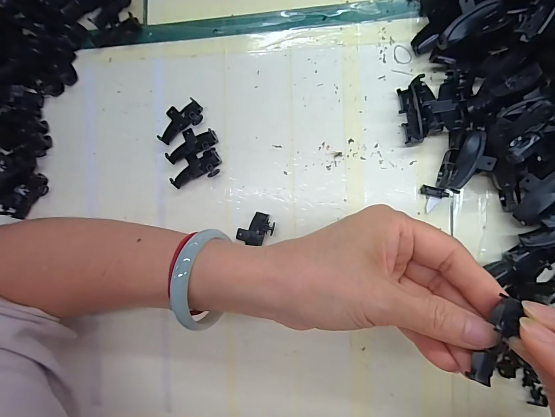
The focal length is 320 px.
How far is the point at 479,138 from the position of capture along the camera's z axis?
0.669 ft

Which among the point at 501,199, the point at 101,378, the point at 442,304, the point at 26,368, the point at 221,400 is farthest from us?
the point at 101,378

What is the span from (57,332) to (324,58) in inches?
10.52

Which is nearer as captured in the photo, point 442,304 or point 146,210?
point 442,304

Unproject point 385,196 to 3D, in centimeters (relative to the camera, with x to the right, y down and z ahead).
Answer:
(7.9, -0.9, 23.3)

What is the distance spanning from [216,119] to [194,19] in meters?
0.09

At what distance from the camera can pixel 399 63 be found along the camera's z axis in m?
0.23

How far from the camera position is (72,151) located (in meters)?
0.28

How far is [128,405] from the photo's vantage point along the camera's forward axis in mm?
264

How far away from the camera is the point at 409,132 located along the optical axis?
22.5 cm

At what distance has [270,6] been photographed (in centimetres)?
25.7

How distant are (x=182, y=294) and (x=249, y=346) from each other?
0.309ft

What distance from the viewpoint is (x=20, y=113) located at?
0.28m

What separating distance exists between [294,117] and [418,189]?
106mm

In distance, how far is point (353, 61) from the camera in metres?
0.24

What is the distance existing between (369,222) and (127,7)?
0.27 metres

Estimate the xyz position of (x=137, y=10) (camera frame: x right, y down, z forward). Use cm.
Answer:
(-11.6, -16.5, 27.2)

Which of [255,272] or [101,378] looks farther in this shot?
[101,378]

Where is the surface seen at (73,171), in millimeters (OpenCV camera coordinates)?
(-174, -32, 279)

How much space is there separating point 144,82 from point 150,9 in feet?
0.20

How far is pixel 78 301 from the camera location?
0.21m

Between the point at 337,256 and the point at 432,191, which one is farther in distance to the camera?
the point at 432,191

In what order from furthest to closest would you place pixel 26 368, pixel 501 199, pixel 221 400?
pixel 221 400 > pixel 501 199 > pixel 26 368
